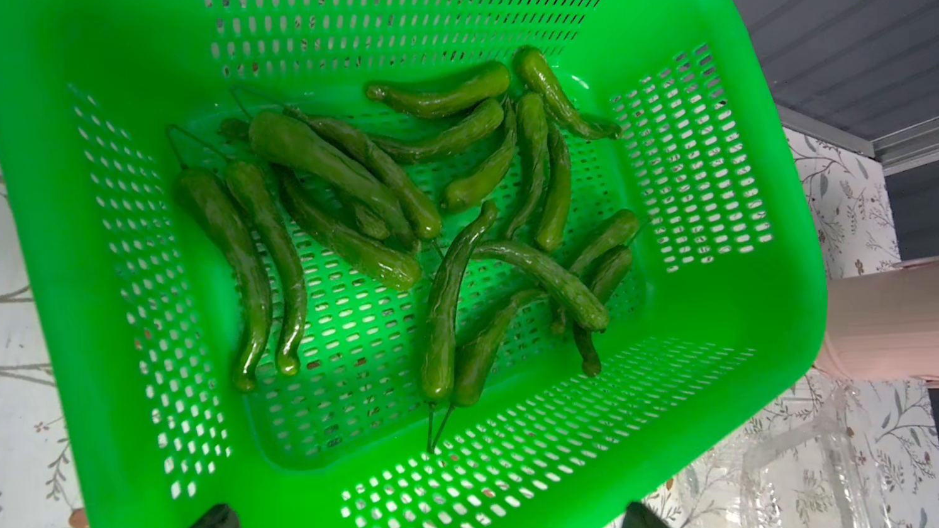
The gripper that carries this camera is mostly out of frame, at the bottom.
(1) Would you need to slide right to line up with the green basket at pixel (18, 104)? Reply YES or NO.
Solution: NO
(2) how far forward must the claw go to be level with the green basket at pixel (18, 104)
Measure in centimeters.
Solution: approximately 6.2cm
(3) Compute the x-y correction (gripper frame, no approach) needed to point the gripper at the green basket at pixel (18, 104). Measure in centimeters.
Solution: 11.1cm left, 7.7cm up
